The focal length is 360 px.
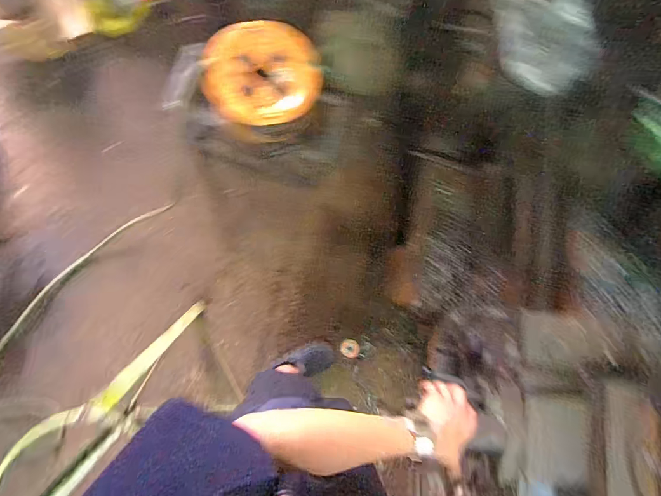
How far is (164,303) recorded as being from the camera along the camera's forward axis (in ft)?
4.702

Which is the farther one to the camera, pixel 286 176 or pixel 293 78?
pixel 286 176

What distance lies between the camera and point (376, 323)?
1.454m

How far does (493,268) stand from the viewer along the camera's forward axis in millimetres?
1048

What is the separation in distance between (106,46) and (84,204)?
605 mm

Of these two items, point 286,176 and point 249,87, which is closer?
point 249,87

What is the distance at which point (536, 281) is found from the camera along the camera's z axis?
0.939m

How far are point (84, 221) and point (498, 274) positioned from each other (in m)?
1.495

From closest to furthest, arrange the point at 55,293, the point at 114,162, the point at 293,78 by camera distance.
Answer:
the point at 293,78, the point at 55,293, the point at 114,162

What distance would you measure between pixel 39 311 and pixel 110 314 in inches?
8.55

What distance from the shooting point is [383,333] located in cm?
144.1

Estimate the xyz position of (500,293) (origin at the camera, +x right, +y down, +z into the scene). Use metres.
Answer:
(0.480, 0.130, 1.029)

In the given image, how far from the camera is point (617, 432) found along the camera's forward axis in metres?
0.617

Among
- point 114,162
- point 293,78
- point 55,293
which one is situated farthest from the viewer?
point 114,162

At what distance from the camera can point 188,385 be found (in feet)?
4.358

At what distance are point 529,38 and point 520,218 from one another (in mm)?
454

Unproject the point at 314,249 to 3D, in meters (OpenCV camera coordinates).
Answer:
(-0.064, 0.006, 1.475)

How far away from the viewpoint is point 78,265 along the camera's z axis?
1.269 m

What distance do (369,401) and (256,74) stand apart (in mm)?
1219

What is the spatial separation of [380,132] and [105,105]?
1.042m

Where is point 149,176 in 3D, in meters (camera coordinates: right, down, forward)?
(-0.709, -0.278, 1.423)

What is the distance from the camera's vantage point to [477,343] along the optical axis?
0.798 m

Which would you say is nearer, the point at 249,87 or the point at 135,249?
the point at 249,87
